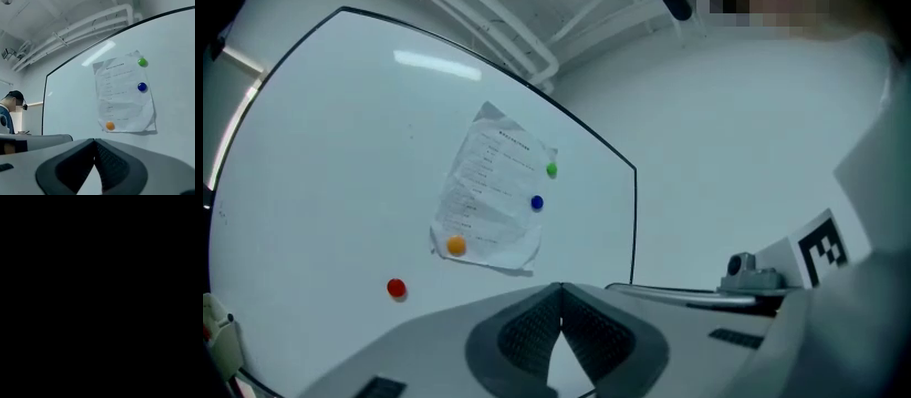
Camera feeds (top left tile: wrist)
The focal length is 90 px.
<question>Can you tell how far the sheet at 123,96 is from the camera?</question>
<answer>326 millimetres.</answer>
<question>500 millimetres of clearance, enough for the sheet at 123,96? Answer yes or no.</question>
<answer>Yes.</answer>
